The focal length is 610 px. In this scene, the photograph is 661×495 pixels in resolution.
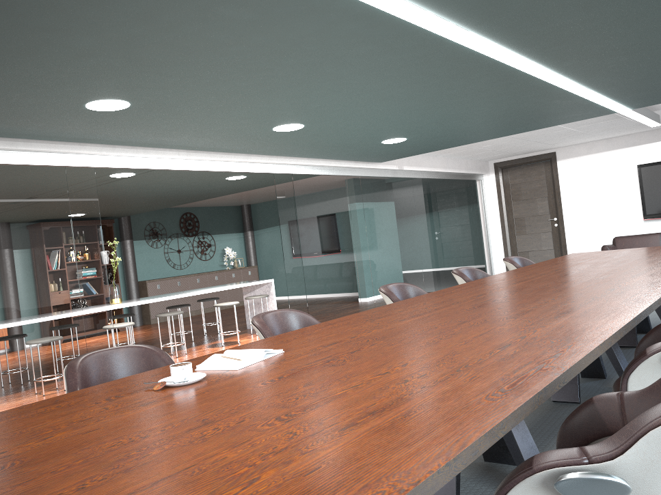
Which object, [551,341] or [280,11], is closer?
[551,341]

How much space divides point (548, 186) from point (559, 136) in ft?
5.58

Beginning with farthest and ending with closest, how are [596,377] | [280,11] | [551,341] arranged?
[596,377] > [280,11] > [551,341]

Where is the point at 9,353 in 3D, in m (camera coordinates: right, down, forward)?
(-2.13, 0.70, 4.00)

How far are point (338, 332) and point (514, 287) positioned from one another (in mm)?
1410

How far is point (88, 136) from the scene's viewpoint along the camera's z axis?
423 cm

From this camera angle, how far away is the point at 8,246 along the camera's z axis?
13.3 ft

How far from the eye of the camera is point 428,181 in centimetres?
883

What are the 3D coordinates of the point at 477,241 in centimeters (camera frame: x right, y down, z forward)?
(241, -10, 998)

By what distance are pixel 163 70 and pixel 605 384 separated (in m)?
3.21

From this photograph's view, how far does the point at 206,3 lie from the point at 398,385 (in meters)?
1.61

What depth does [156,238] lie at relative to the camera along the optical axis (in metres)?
12.0

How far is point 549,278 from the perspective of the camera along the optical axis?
384 cm

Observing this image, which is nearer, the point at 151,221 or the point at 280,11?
the point at 280,11

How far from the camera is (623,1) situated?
2.81 metres

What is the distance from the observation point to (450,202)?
934cm

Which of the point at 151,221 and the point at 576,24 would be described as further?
the point at 151,221

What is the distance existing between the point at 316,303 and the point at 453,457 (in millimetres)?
5591

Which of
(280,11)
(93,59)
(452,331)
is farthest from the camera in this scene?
(93,59)

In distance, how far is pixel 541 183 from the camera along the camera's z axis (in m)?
9.94

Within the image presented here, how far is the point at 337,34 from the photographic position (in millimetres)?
2786

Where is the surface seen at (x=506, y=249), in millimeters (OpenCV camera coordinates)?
(2992, 35, 10325)

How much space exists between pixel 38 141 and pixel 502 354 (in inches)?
145
